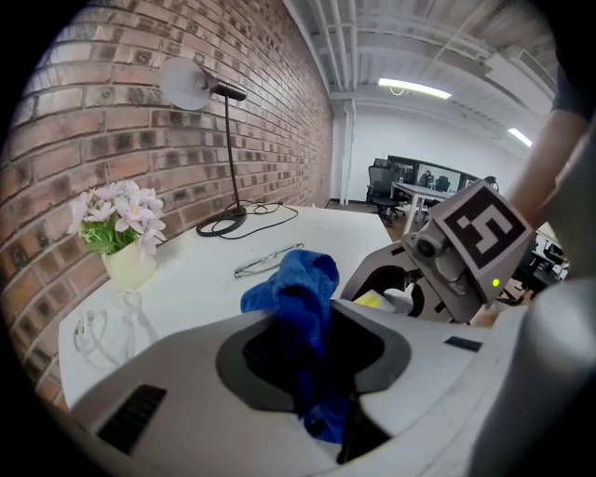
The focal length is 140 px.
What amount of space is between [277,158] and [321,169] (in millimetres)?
1527

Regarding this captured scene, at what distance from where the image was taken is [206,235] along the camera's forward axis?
336 millimetres

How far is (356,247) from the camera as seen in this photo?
317 millimetres

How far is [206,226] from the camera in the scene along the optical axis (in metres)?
0.387

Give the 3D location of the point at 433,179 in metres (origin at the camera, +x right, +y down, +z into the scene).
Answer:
(3.143, -1.352, 2.755)

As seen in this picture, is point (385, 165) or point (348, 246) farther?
point (385, 165)

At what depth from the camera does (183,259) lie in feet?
0.801

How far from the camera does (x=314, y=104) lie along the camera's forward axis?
1.373 metres

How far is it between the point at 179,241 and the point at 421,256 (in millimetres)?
510

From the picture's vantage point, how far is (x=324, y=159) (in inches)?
93.52

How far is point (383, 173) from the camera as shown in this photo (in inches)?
93.60

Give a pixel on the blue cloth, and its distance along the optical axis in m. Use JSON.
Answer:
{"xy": [300, 296], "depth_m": 0.092}

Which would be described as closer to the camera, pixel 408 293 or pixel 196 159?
pixel 408 293

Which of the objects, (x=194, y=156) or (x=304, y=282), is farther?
(x=194, y=156)

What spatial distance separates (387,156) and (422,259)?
370.4cm

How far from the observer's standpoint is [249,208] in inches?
22.10

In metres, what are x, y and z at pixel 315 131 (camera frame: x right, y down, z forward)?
(0.067, -1.286, 1.569)

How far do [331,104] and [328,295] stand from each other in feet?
11.863
